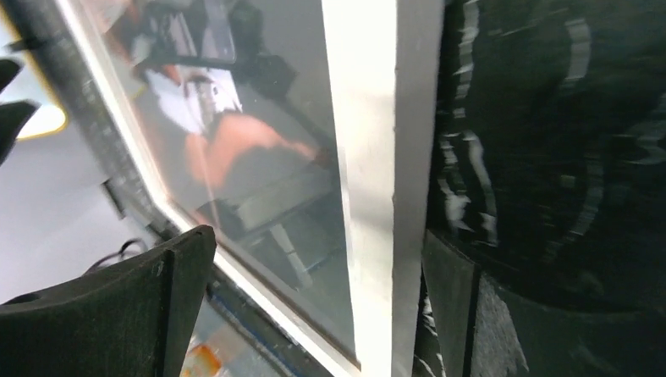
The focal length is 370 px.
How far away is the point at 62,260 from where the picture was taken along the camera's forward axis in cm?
78.3

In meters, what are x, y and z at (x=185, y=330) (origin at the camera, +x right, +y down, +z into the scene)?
(-0.049, 0.047, 0.121)

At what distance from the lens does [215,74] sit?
0.21 meters

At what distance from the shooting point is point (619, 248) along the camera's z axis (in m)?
0.10

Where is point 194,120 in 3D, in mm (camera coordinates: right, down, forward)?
(-98, -48, 260)

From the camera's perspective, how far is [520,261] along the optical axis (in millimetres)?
125

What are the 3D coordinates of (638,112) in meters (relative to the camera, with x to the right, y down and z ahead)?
(0.069, -0.017, 0.082)

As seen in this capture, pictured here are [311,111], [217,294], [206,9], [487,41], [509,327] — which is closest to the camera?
[509,327]

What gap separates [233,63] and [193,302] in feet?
0.39

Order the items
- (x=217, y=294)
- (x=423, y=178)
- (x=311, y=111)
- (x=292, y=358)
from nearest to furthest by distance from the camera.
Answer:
(x=423, y=178) → (x=311, y=111) → (x=292, y=358) → (x=217, y=294)

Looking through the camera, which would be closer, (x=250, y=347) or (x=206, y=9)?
(x=206, y=9)

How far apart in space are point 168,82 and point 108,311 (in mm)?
217

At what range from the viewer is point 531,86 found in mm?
95

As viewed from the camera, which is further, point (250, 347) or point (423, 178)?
point (250, 347)

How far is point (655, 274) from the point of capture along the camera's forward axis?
0.10 meters

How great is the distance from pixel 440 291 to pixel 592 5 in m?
0.09

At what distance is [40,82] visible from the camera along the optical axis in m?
0.56

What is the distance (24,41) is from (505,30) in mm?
666

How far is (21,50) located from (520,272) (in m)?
0.68

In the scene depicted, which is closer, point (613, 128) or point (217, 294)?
point (613, 128)

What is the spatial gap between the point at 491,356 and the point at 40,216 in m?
0.90

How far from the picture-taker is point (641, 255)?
9.6cm

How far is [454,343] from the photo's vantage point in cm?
10.9
